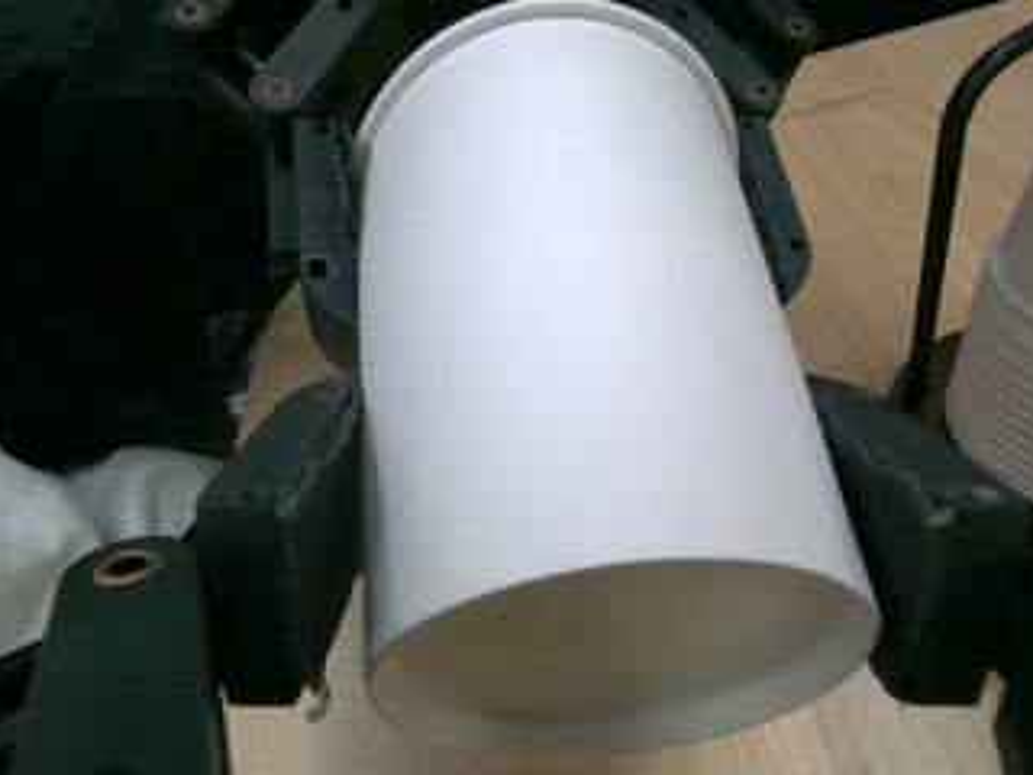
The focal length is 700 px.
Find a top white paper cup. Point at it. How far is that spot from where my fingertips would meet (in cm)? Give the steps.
Where the fingertips would meet: pixel (573, 427), depth ≈ 11.2 cm
Top white paper cup: pixel (621, 605), depth ≈ 6.5 cm
Forward = object depth − fingertip depth = 6.5 − 11.2 = -4.7 cm
Right of the fingertips ≈ 0.1 cm
Down from the fingertips ≈ 1.4 cm
Straight-line distance = √(forward² + right² + down²) = √((-4.7)² + 0.1² + 1.4²) = 4.9 cm
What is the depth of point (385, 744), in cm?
21.8
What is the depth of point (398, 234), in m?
0.087
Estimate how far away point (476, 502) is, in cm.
6.5
